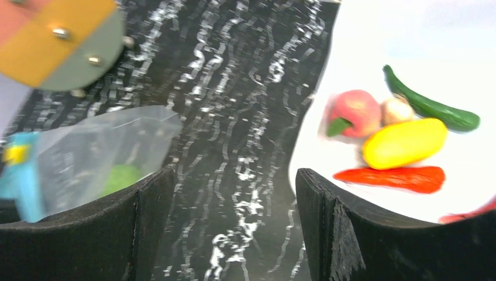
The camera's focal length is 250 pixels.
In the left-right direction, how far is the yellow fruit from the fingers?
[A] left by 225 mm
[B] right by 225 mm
[B]
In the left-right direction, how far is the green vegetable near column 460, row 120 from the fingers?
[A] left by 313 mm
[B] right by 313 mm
[B]
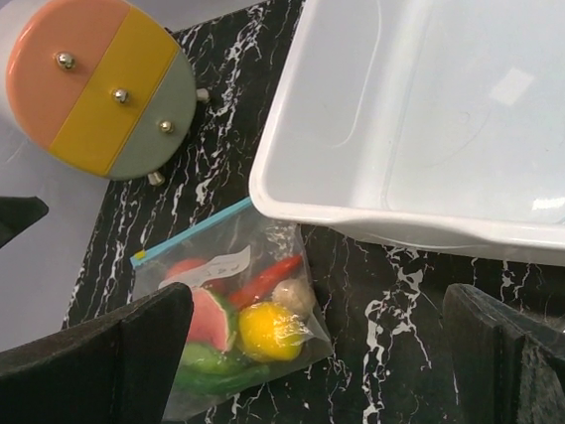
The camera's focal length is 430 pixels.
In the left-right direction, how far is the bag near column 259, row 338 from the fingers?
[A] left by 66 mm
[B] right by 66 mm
[A]
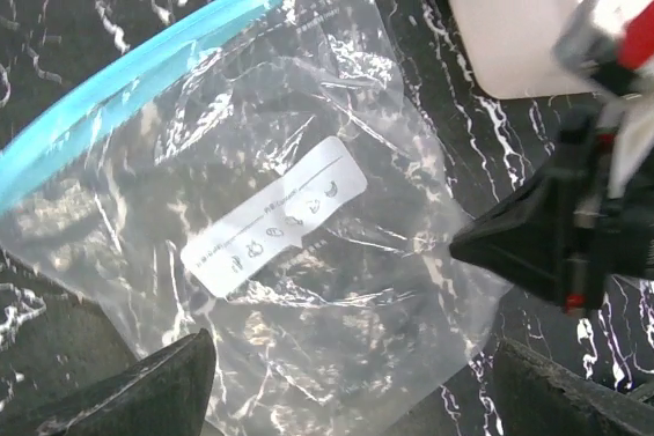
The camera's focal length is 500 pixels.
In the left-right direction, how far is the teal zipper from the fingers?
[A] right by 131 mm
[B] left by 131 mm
[B]
